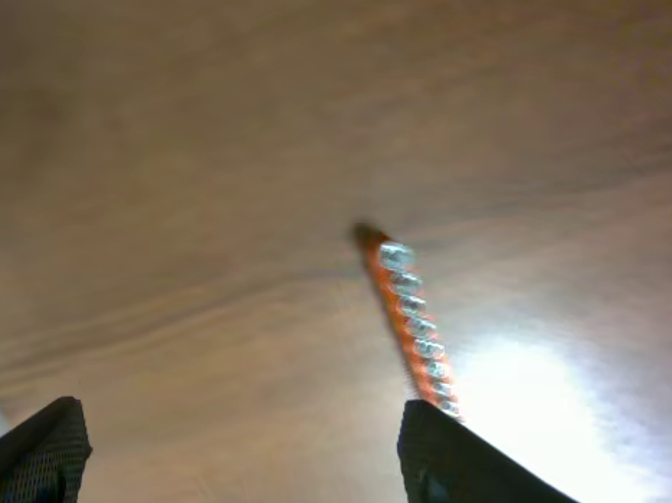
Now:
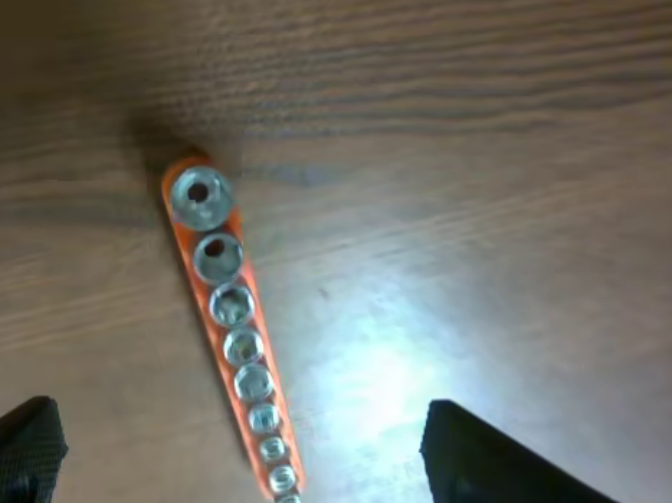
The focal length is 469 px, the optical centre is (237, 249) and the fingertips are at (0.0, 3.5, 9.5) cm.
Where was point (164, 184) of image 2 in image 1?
[370, 254]
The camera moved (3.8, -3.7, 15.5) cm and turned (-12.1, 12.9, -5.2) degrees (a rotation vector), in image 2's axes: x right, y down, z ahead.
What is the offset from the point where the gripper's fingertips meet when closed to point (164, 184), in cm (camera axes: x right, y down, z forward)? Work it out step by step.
Match in image 1: (370, 254)
Lens distortion: small
With the camera's turn undone = (370, 254) rotated by (12.1, -12.9, 5.2) degrees = (266, 162)
Parallax in x = 266 - 164 = 102 px
Pixels from centre = 266 - 237 = 29 px
Depth = (focal length · move right - pixels from centre · move ahead) / parallax = (469 · 3.8 - 29 · 15.5) / 102 = (1782.2 - 449.5) / 102 = 1332.7 / 102 = 13.1 cm
Right of the camera = (x - centre x) · depth / focal length = (164 - 237) · 13.1 / 469 = -2.0 cm
Down from the camera = (y - centre y) · depth / focal length = (184 - 249) · 13.1 / 469 = -1.8 cm
From the fingertips = (right, down, depth) - fingertips = (-2.0, -1.8, 13.1) - (0.0, 3.5, 9.5) = (-2.0, -5.3, 3.6) cm
Would closing now pinch that exact spot? no
